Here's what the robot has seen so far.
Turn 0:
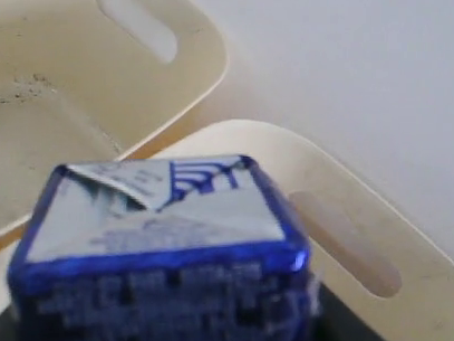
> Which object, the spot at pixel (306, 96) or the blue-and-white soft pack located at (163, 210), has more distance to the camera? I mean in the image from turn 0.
the spot at pixel (306, 96)
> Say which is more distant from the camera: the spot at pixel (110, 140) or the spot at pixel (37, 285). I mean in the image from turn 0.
the spot at pixel (110, 140)
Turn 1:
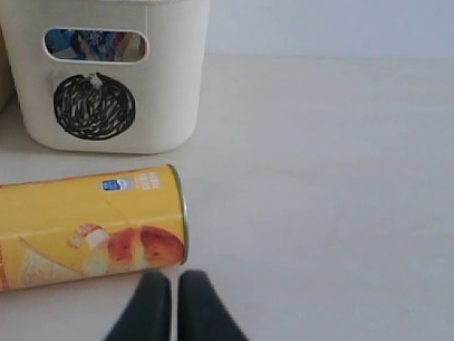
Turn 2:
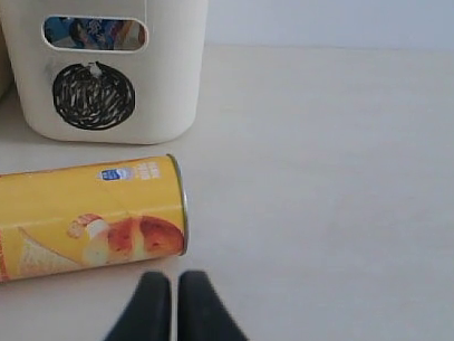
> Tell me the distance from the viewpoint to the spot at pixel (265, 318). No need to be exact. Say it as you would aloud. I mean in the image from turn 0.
eight centimetres
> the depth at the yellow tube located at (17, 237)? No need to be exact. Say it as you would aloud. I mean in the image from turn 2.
thirty-one centimetres
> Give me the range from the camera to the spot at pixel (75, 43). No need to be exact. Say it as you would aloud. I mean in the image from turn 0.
forty centimetres
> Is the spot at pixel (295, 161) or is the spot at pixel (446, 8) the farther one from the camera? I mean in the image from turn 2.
the spot at pixel (446, 8)
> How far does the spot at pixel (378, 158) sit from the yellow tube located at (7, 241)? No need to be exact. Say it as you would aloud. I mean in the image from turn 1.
thirty-three centimetres
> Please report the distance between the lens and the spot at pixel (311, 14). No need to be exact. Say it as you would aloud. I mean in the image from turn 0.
thirty-one centimetres
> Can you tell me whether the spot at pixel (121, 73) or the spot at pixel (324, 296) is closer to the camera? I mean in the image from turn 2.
the spot at pixel (324, 296)
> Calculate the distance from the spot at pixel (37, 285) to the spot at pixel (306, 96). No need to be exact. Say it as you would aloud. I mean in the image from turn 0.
twenty-seven centimetres
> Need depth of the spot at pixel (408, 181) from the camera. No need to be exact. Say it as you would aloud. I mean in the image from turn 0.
thirty-three centimetres
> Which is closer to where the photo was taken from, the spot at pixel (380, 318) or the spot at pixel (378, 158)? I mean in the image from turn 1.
the spot at pixel (380, 318)
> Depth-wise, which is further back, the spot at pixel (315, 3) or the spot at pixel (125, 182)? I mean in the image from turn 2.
the spot at pixel (315, 3)
